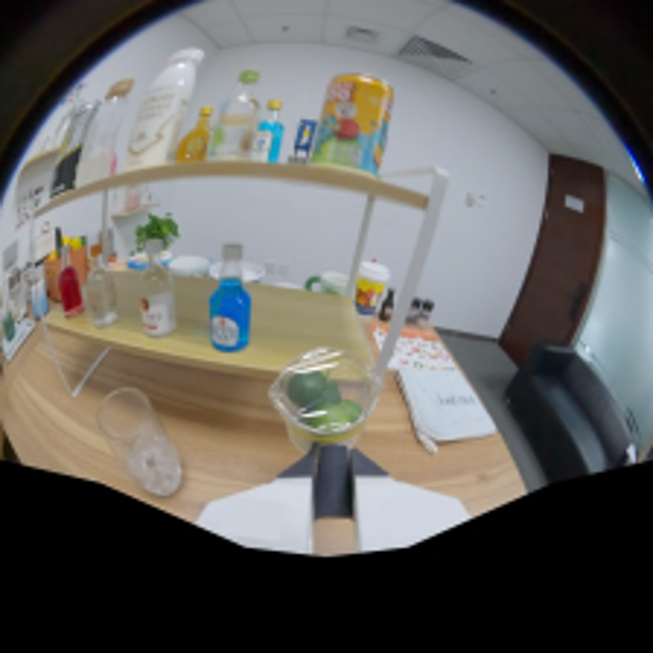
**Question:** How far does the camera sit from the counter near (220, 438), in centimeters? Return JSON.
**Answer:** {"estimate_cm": 31.0}

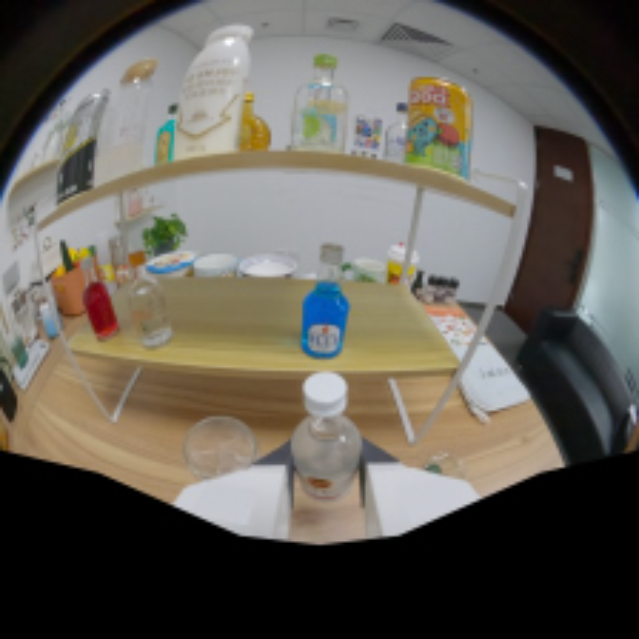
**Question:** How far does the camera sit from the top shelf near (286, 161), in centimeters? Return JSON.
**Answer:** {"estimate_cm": 12.1}

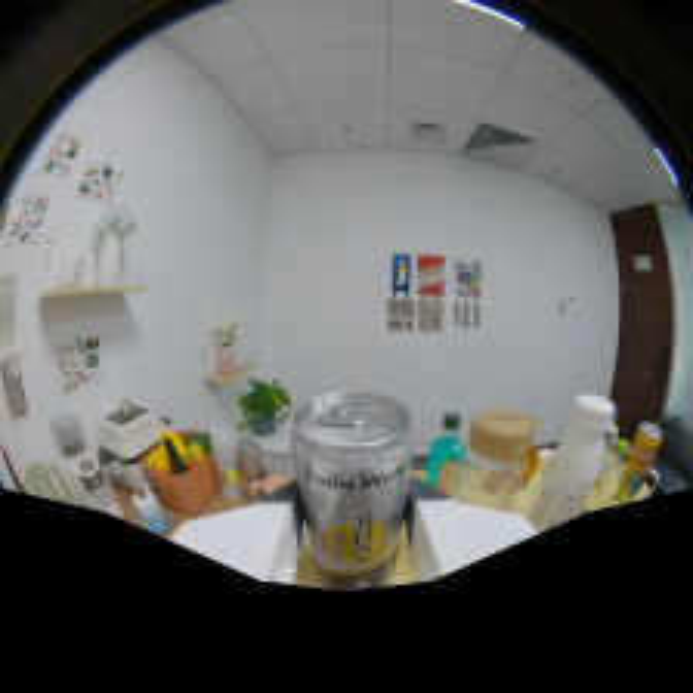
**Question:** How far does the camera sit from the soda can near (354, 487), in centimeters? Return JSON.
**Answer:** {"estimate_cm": 9.2}

